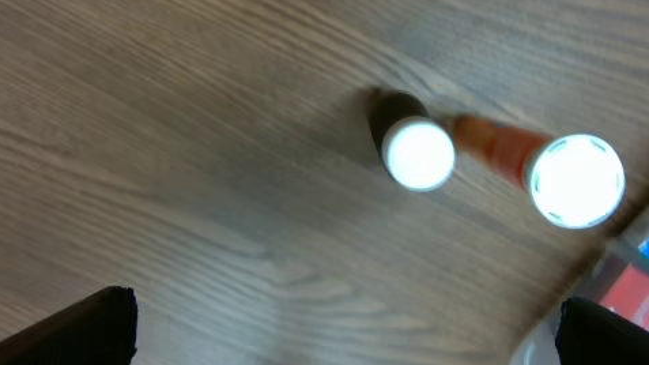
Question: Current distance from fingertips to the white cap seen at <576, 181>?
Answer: Roughly 11.1cm.

